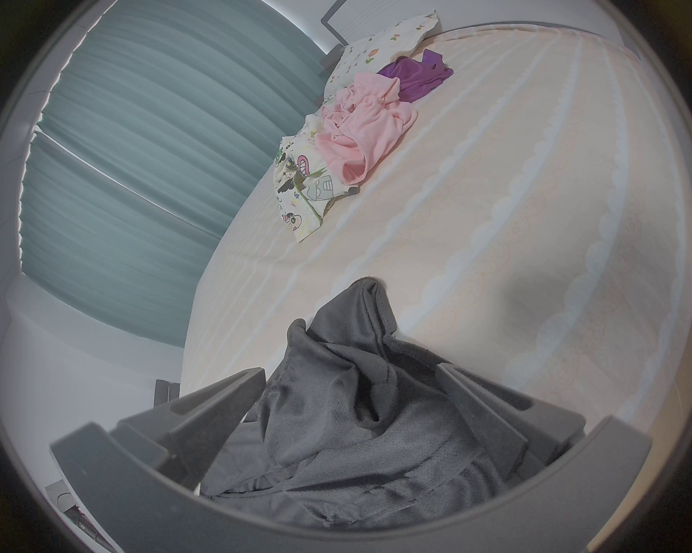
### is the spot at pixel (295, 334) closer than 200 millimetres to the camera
yes

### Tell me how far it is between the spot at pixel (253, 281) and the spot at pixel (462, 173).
Close to 384 millimetres.

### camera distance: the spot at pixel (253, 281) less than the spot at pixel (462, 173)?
no

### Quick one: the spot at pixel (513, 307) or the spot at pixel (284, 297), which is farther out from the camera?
The spot at pixel (284, 297), I'd say.

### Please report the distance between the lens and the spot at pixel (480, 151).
Maybe 139 millimetres.

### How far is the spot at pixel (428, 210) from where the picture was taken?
Around 158 millimetres.

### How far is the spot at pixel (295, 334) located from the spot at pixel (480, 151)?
That's roughly 258 millimetres.

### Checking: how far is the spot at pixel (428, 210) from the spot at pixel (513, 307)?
Around 108 millimetres, point to point.

